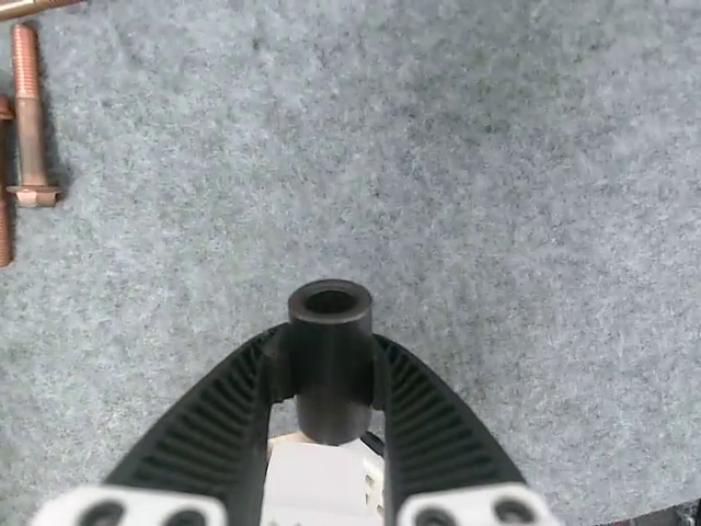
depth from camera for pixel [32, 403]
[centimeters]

Close to 24.5 cm.

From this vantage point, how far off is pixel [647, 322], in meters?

I'd estimate 0.244 m.

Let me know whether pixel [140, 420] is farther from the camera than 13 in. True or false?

false

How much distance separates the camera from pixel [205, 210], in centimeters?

The camera is 22.8 cm from pixel [205, 210].

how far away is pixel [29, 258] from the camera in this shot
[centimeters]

Its depth is about 23.1 cm.

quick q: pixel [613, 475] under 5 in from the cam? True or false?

false

